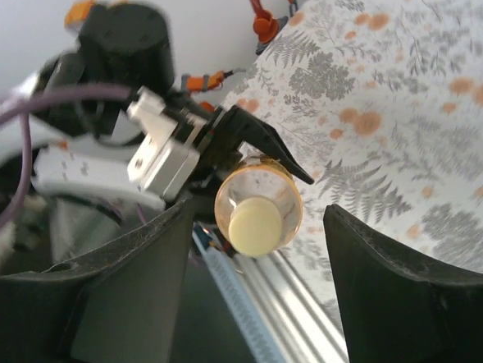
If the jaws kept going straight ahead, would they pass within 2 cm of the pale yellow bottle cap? no
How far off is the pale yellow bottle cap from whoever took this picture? about 17.8 cm
